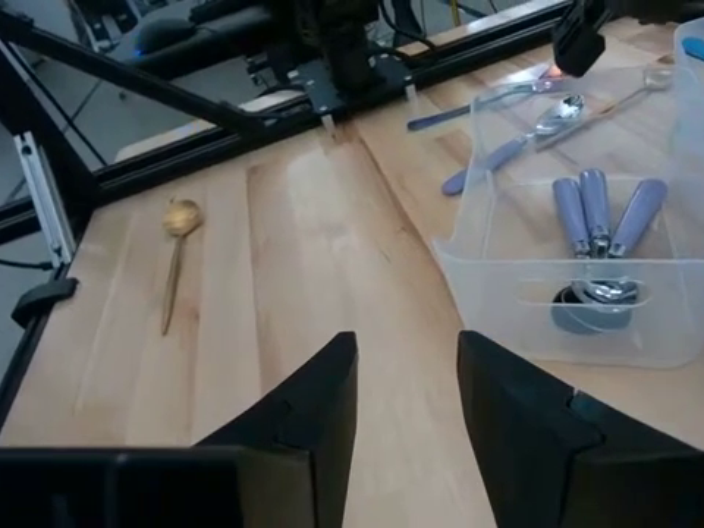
Question: Which direction, left or right in the image, do you nudge the gold spoon seen at (x=185, y=214) to move it nearer the handle seen at (x=651, y=191)?
Answer: right

Question: After exchanging the two side halves of this picture, would the right half contain the gold spoon seen at (x=185, y=214)?
Answer: yes

Question: If you stood behind the camera looking the way it points, which hand would be on the side of the handle seen at (x=651, y=191): right or left?
Answer: right

